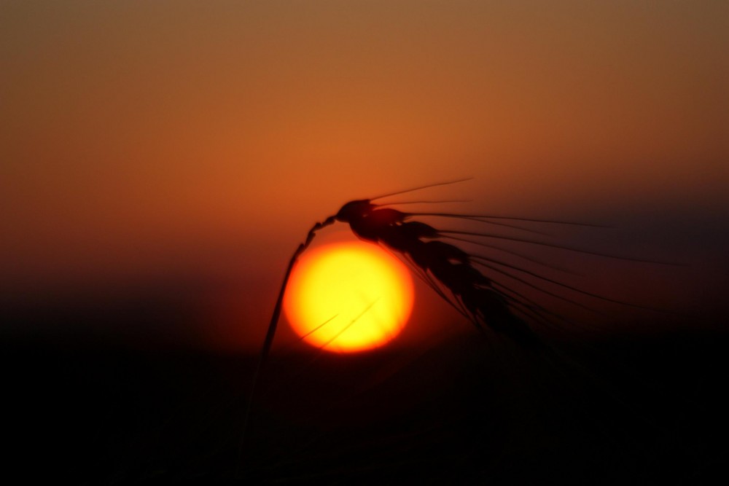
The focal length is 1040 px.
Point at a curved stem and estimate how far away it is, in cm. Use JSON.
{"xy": [273, 332], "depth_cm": 36.2}
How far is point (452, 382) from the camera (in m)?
0.415
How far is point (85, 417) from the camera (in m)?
0.395
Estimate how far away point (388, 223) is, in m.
0.385
